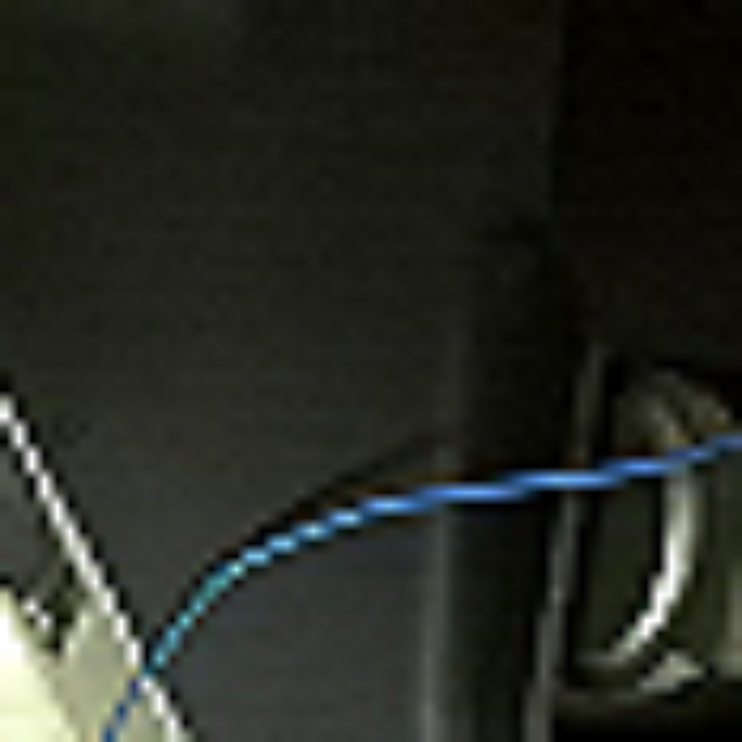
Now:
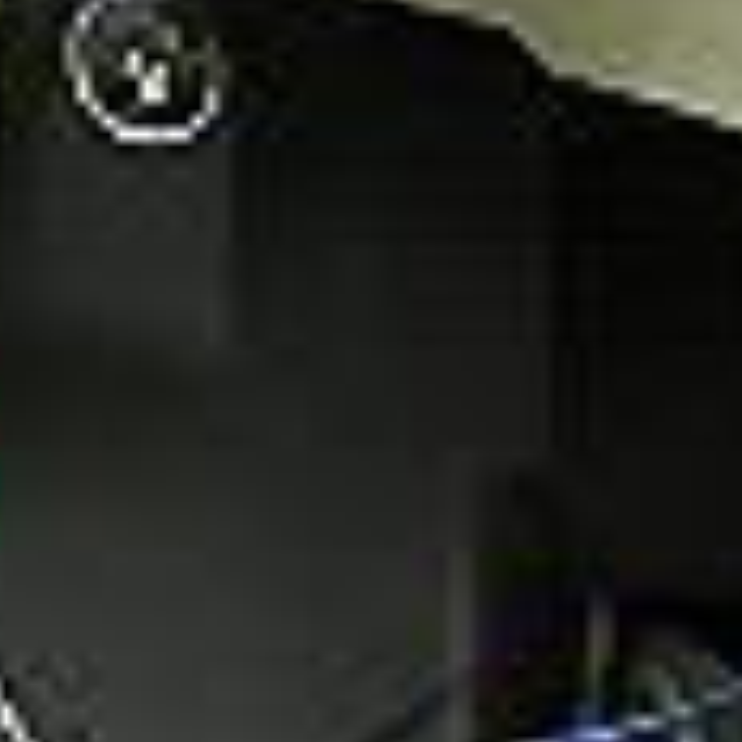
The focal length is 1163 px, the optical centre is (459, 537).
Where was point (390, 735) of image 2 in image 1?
[376, 467]
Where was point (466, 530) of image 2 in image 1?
[465, 263]
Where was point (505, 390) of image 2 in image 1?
[511, 124]
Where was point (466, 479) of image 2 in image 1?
[468, 211]
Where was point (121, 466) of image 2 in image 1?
[117, 159]
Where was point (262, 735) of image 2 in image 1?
[252, 446]
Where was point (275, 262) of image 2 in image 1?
out of view
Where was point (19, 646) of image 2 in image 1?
[6, 331]
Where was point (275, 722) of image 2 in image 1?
[265, 434]
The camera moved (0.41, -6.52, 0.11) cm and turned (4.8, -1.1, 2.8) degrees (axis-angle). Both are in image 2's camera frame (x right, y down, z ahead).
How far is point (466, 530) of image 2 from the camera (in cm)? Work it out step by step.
Same point in image 1: (465, 263)
Lens distortion: small
Corrected for the turn = (465, 263) rotated by (-4.8, 1.1, -2.8) degrees = (476, 363)
Shift in y = 363 - 530 = -167 px
Pixels from centre = 363 - 537 = -174 px
Depth = (focal length * move down - pixels from centre * move ahead) / shift = (1163 * (-6.52) - (-174) * 0.11) / (-167) = (-7582.76 - (-19.14)) / (-167) = -7563.62 / (-167) = 45.3 cm
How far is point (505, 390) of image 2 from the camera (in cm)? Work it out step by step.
Same point in image 1: (511, 124)
Lens distortion: small
Corrected for the turn = (511, 124) rotated by (-4.8, 1.1, -2.8) degrees = (514, 228)
Shift in y = 228 - 390 = -162 px
Pixels from centre = 228 - 537 = -309 px
Depth = (focal length * move down - pixels from centre * move ahead) / shift = (1163 * (-6.52) - (-309) * 0.11) / (-162) = (-7582.76 - (-33.99)) / (-162) = -7548.77 / (-162) = 46.6 cm
